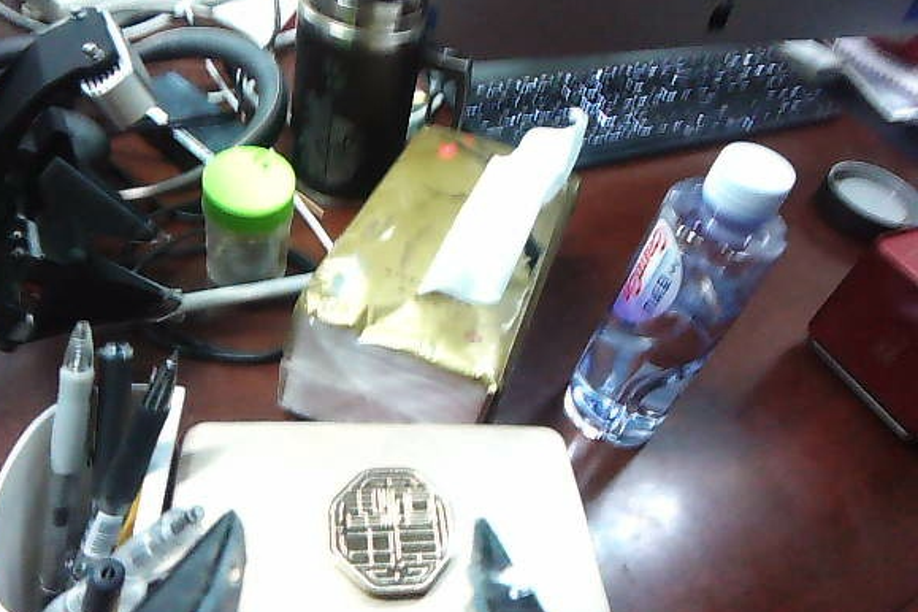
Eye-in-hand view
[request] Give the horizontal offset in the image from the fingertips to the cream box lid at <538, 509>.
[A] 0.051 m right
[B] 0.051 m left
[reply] A
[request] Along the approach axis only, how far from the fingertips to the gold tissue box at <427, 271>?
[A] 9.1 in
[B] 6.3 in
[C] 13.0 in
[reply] A
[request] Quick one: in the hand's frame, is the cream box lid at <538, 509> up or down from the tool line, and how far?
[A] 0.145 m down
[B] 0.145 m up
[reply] A
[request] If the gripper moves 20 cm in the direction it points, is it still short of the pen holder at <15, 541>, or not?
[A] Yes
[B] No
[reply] B
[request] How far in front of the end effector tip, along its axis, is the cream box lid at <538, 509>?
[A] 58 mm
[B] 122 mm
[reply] B
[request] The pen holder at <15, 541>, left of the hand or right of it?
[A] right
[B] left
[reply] B
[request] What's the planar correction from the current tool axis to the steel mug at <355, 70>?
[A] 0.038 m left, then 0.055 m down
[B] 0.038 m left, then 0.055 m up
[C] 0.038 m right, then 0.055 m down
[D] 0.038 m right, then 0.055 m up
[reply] A
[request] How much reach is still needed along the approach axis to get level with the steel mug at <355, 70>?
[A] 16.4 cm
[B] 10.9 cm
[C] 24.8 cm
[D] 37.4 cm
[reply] D
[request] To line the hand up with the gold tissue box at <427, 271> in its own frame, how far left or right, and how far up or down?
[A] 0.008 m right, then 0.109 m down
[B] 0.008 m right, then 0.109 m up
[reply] A
